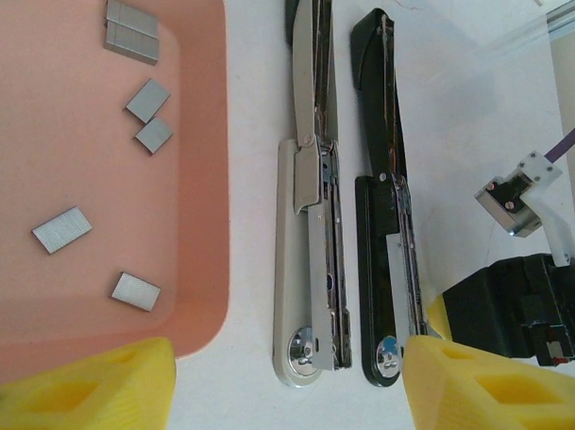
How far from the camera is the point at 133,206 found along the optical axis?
18.0 cm

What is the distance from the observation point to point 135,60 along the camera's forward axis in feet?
0.633

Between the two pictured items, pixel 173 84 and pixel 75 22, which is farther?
pixel 173 84

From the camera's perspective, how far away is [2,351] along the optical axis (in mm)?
137

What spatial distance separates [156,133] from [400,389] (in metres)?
0.247

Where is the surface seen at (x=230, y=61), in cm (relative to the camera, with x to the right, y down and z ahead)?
(-3.6, -9.6, 23.2)

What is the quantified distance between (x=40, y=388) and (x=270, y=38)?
246 mm

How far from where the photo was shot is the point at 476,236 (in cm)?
38.7

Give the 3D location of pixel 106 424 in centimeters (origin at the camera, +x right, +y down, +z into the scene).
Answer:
(-3.0, 3.5, 6.1)

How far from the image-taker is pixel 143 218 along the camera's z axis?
0.182m

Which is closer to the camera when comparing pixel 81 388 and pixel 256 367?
pixel 81 388

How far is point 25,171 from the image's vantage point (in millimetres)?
155

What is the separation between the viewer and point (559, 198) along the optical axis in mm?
563

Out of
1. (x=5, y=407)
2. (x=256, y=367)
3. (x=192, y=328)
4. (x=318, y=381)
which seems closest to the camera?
(x=5, y=407)

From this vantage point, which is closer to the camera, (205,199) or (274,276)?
(205,199)

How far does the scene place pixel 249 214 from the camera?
222 mm

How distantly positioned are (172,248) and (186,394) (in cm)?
7.3

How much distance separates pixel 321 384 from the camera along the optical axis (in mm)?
234

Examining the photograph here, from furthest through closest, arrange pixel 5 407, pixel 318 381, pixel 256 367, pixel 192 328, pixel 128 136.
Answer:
pixel 318 381
pixel 256 367
pixel 128 136
pixel 192 328
pixel 5 407

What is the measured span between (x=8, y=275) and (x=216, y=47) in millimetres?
136

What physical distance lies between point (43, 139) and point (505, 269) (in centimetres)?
27.7

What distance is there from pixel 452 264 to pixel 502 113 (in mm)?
255

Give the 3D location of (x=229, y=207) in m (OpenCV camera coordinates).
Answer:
(-0.025, -0.003, 0.163)
